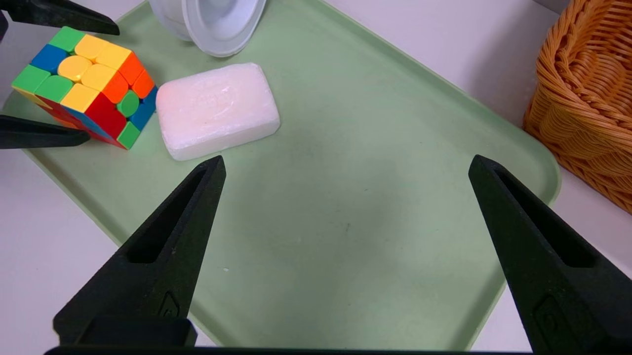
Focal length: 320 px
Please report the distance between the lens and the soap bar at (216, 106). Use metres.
Around 0.238 metres.
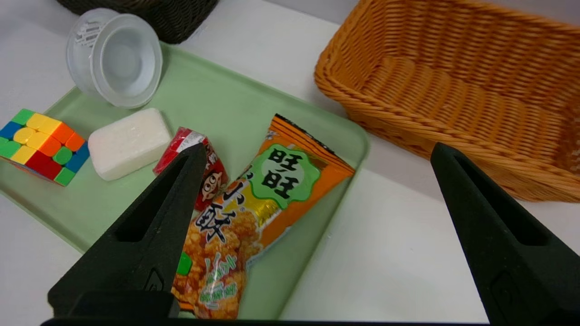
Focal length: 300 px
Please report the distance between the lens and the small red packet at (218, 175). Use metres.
Around 0.293 metres.
